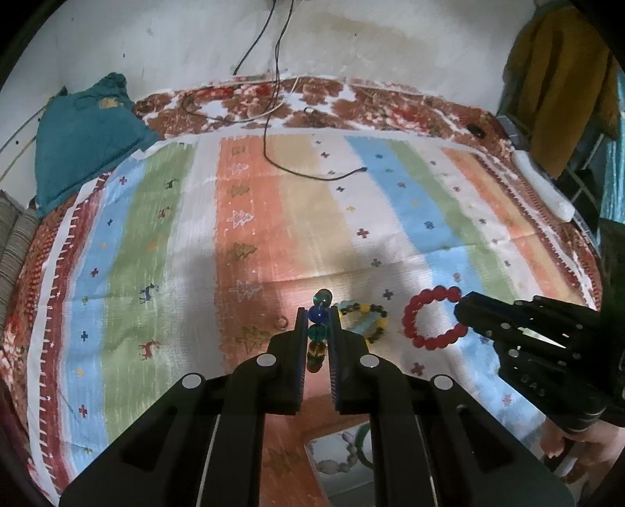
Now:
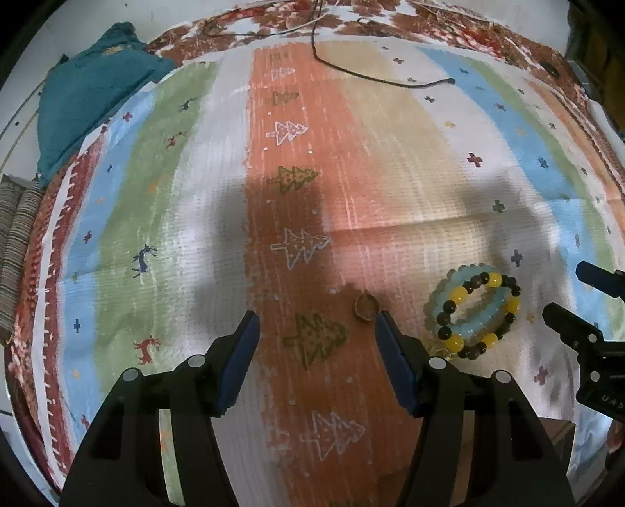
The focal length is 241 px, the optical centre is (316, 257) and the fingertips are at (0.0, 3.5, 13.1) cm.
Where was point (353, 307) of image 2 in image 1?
[274, 323]
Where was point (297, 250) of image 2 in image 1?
[244, 292]
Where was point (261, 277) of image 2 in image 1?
[223, 306]
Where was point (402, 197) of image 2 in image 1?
[307, 262]
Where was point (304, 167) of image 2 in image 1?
[249, 244]
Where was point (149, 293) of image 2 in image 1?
[150, 314]
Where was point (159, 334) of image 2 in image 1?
[159, 338]
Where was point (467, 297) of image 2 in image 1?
[345, 318]
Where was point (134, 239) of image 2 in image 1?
[141, 278]
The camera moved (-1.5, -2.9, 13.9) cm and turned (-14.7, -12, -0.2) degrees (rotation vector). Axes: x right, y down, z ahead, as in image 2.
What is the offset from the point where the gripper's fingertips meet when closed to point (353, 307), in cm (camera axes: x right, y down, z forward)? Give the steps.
In image 1: (274, 323)
Lens distortion: small
Without the rotation = (274, 323) rotated by (14.7, 12, 0.2) degrees = (326, 259)
Parallax in y = 259 − 307 = -48 px
Pixels from centre = 259 − 257 = 2 px
Depth = (focal length × move down − pixels from centre × move ahead) / parallax = (241 × (-2.9) − 2 × 13.9) / (-48) = (-698.9 − 27.8) / (-48) = -726.7 / (-48) = 15.1 cm
Right of the camera = (x − centre x) × depth / focal length = (353 − 316) × 15.1 / 241 = 2.3 cm
Down from the camera = (y − centre y) × depth / focal length = (307 − 257) × 15.1 / 241 = 3.1 cm
From the fingertips = (right, down, depth) − fingertips = (2.3, 3.1, 15.1) − (0.0, 3.5, 13.1) = (2.3, -0.4, 2.0) cm
Between the fingers? no
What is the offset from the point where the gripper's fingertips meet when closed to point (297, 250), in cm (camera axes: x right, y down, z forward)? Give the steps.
In image 1: (244, 292)
Lens distortion: too large to triangulate
Estimated depth ≈ 17.2 cm
Right of the camera = (x − centre x) × depth / focal length = (297 − 316) × 17.2 / 241 = -1.4 cm
Down from the camera = (y − centre y) × depth / focal length = (250 − 257) × 17.2 / 241 = -0.5 cm
From the fingertips = (right, down, depth) − fingertips = (-1.4, -0.5, 17.2) − (0.0, 3.5, 13.1) = (-1.4, -4.0, 4.1) cm
Between the fingers? no
